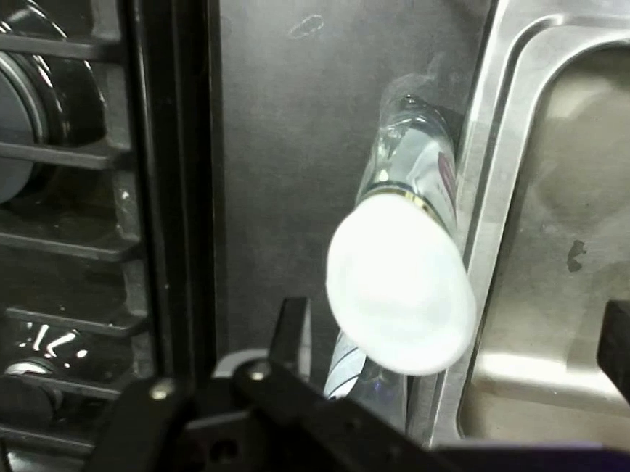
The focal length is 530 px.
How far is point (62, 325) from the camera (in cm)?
35.3
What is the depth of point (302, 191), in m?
0.405
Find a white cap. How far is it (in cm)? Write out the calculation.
Position in the image: (398, 285)
Endpoints: (339, 226), (464, 351)
Apparent size = √((464 - 339)² + (351 - 226)²) = 177 px
Real size ≈ 6.4 cm
Distance = focal length · real size / apparent size = 530 · 6.4 / 177 = 19.2 cm
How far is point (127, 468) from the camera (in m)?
0.085
